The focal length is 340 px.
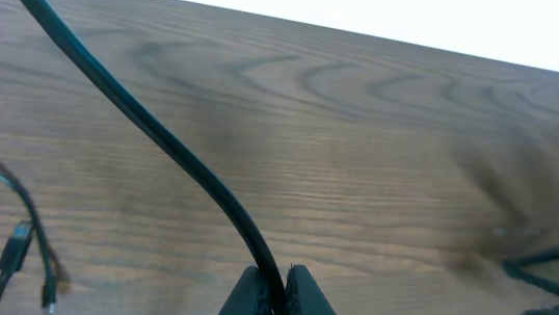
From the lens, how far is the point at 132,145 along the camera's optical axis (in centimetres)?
34.2

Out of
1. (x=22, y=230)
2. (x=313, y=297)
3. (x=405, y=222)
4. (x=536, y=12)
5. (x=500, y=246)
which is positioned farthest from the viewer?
(x=536, y=12)

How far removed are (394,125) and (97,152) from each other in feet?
1.203

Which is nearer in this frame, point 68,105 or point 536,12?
point 68,105

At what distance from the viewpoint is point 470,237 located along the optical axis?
42.9cm

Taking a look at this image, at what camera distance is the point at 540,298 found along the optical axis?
0.425 metres

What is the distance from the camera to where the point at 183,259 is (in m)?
0.313

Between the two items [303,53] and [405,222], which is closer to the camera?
[405,222]

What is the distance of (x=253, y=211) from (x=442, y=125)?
0.320 meters

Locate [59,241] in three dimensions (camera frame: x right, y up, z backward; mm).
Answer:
(-191, -73, -287)

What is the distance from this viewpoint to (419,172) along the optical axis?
447mm

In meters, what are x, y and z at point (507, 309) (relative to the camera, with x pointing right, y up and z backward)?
(0.277, -0.184, -0.403)

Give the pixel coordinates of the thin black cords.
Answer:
(14,254)

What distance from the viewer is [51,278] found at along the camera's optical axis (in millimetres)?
275

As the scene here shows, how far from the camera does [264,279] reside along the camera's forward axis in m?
0.085

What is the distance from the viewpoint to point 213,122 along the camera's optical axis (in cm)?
38.2

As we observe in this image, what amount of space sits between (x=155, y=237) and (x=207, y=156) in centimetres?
9.9

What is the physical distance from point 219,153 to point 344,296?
20.1 centimetres
